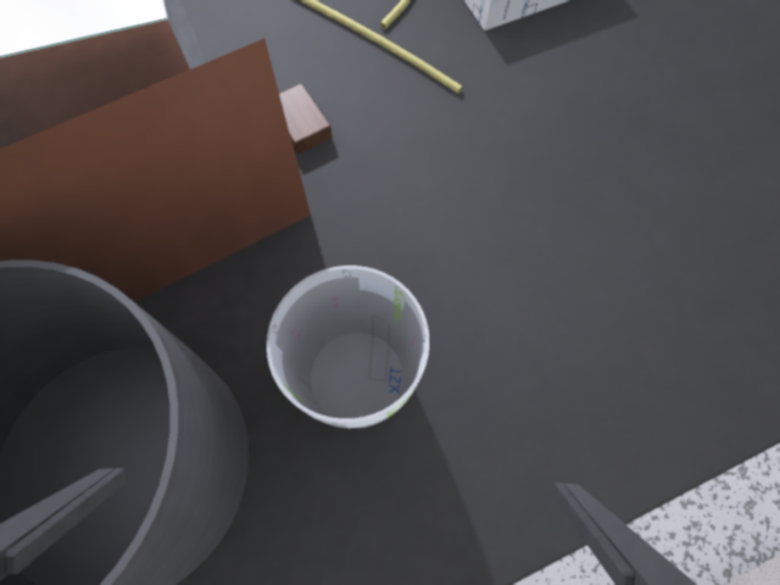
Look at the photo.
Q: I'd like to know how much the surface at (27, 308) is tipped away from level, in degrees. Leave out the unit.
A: 89
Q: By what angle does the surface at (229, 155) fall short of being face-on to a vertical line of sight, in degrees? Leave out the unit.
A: 90
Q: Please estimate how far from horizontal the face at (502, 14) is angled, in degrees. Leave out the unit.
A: 90
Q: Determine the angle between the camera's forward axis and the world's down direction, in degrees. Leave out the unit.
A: 21
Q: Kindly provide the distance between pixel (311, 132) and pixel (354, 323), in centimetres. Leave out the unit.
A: 12.1
